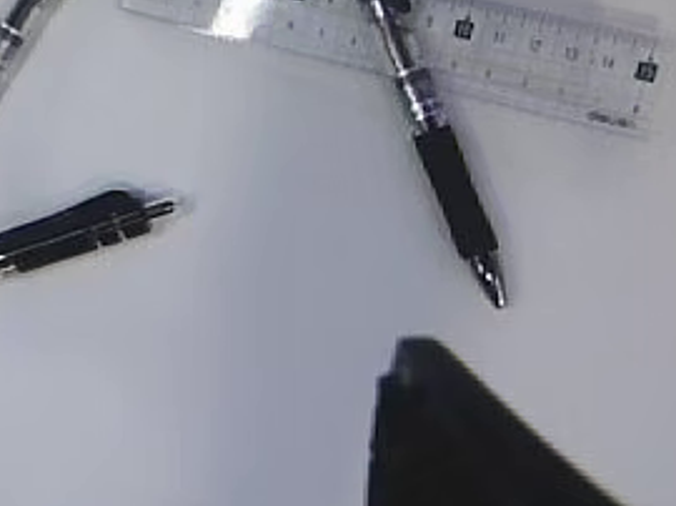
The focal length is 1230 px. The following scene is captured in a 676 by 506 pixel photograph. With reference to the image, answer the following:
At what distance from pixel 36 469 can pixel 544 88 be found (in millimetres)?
189

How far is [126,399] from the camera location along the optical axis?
0.375 metres

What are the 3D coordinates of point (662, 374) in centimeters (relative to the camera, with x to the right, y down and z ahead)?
(8.9, 3.3, 36.9)

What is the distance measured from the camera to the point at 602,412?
369mm

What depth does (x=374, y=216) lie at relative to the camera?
37.2 centimetres

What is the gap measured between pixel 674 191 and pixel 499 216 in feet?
0.159

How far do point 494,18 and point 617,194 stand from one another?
6.1 cm

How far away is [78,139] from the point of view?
37.6cm

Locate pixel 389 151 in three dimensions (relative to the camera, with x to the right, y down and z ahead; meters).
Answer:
(0.015, -0.030, 0.372)

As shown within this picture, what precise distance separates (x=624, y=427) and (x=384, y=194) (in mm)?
92

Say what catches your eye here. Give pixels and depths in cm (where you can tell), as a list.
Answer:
- black pens (16, 18): 36.9 cm
- clear plastic ruler (391, 28)

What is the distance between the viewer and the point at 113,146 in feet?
1.231

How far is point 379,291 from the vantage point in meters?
0.372

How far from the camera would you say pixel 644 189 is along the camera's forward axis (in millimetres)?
369

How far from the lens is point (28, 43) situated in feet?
1.235
